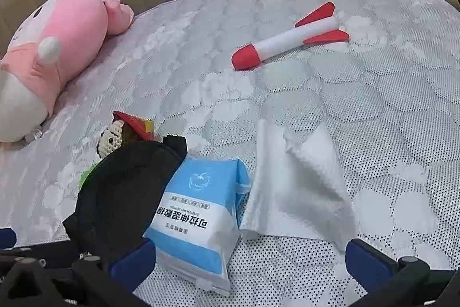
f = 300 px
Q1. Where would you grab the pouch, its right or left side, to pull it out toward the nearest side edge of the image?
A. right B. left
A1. B

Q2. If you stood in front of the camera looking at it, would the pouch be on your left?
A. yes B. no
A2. B

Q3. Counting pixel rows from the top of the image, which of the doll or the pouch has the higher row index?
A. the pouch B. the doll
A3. A

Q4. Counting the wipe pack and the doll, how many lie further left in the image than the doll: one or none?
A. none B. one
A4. A

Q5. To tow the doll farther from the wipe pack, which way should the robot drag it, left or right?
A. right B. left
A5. B

